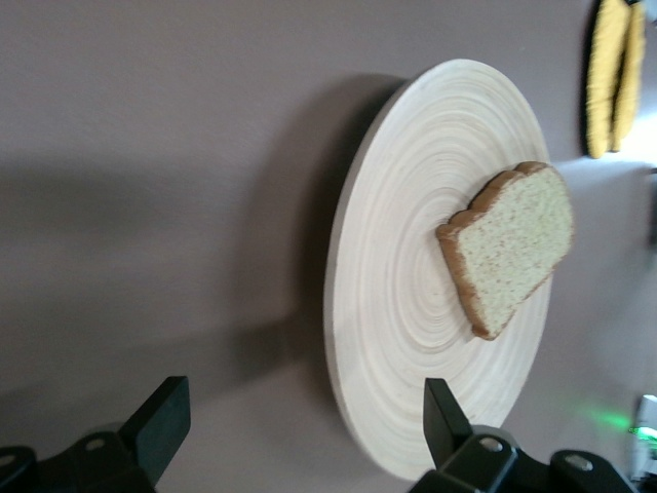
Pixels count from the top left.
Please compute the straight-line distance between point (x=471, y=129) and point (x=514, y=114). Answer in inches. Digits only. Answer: 2.0
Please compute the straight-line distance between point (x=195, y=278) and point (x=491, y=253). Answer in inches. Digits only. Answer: 9.4
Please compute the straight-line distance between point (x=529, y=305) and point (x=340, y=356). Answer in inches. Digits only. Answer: 10.0
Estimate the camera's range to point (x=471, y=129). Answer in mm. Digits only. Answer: 307
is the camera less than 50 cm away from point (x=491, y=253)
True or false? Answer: true
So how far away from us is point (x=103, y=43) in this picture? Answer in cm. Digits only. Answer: 16.0
